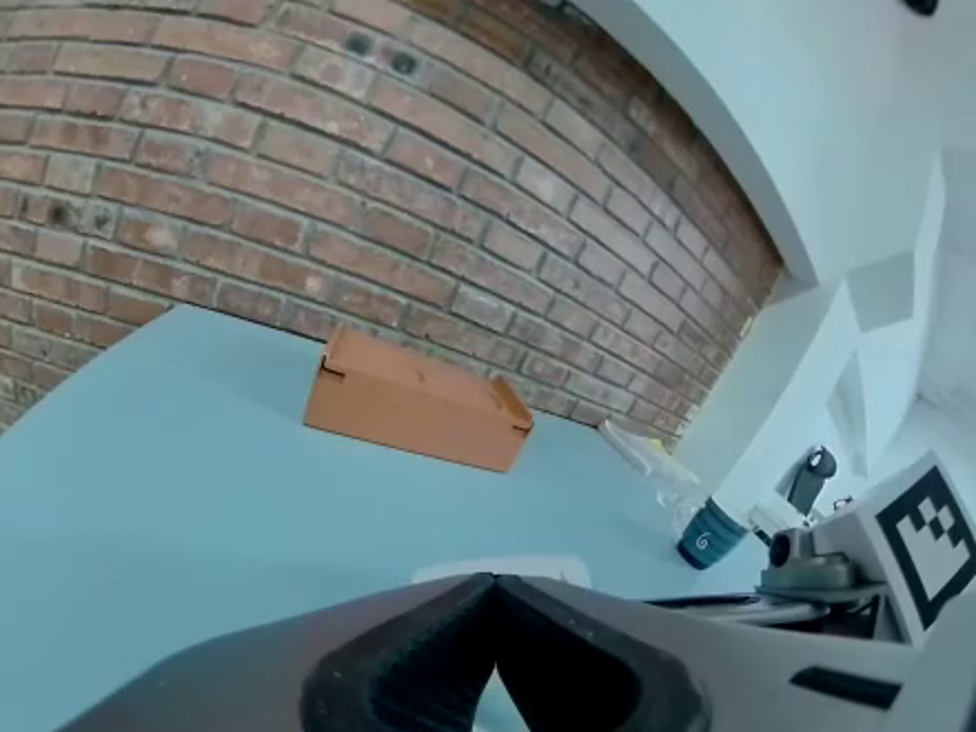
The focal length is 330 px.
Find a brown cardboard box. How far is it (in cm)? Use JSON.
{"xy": [378, 393], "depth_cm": 31.0}
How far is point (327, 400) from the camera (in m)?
0.298
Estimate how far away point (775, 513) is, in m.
1.002
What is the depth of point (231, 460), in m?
0.227
